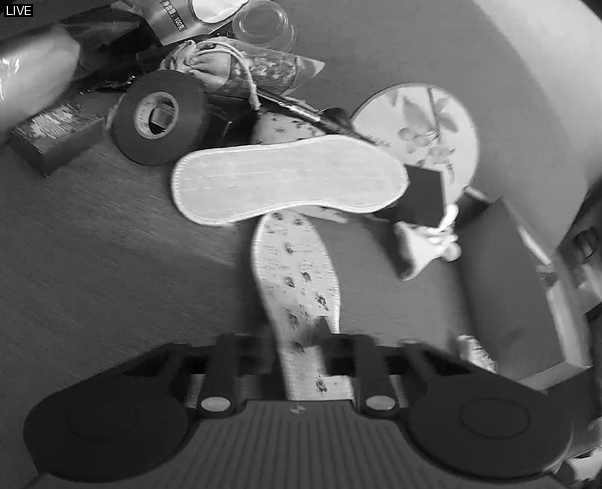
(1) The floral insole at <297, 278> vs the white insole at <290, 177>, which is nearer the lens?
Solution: Comparing the floral insole at <297, 278> and the white insole at <290, 177>, the smaller distance from the camera belongs to the floral insole.
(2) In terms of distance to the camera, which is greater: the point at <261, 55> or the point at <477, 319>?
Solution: Given the point at <261, 55> and the point at <477, 319>, the farther one from the lens is the point at <477, 319>.
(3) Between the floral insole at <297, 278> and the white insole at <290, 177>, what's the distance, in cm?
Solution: Going straight from the floral insole at <297, 278> to the white insole at <290, 177> covers 8.4 centimetres.
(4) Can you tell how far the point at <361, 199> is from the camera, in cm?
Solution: Measured from the camera, the point at <361, 199> is 24.6 centimetres away.
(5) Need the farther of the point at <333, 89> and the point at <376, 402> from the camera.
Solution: Of the point at <333, 89> and the point at <376, 402>, the one with the larger depth is the point at <333, 89>.
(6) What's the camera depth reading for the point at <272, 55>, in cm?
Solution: The camera is separated from the point at <272, 55> by 19.5 centimetres.
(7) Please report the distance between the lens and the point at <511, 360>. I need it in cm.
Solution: Seen from the camera, the point at <511, 360> lies at a depth of 25.0 centimetres.
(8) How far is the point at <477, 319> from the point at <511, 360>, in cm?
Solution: From the point at <477, 319> to the point at <511, 360> it is 8.5 centimetres.
